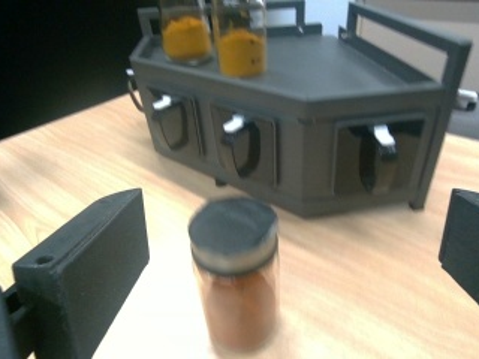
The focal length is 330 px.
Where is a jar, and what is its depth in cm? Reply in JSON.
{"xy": [235, 275], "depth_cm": 19.2}
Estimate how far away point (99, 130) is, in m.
0.572
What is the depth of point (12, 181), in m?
0.439
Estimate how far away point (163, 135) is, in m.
0.418
